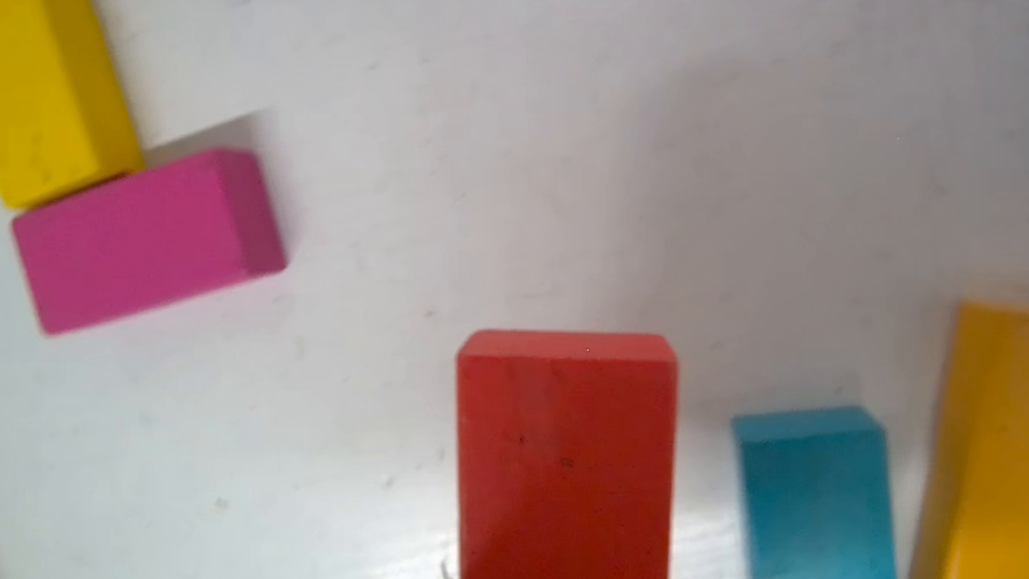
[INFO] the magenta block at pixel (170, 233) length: 61 millimeters
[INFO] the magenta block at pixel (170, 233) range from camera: 135 millimeters
